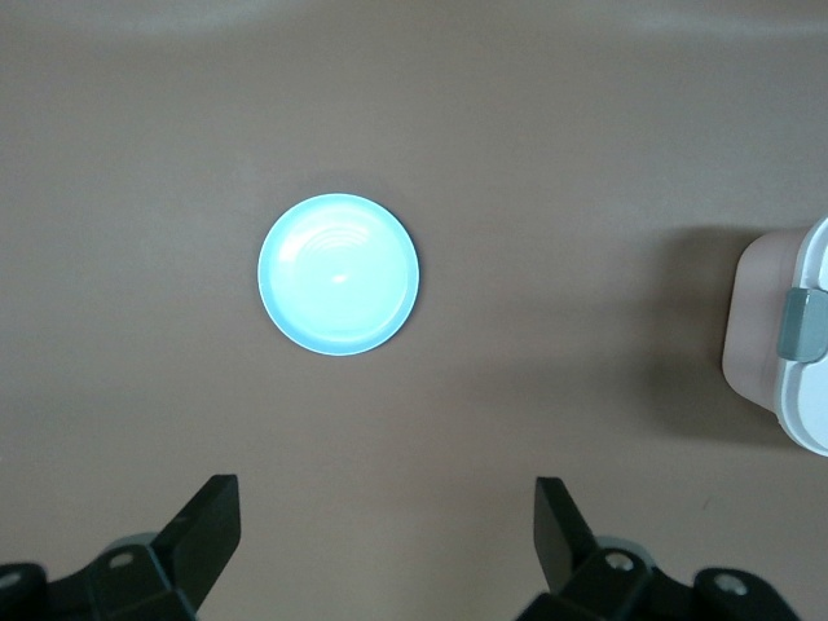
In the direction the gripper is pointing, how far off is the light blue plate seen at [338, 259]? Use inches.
16.9 inches.
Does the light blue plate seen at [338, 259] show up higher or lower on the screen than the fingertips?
Higher.
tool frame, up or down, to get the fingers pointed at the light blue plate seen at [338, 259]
Up.
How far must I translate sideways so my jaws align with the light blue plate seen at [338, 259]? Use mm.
Left 83 millimeters.
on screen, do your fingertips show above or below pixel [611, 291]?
Below.
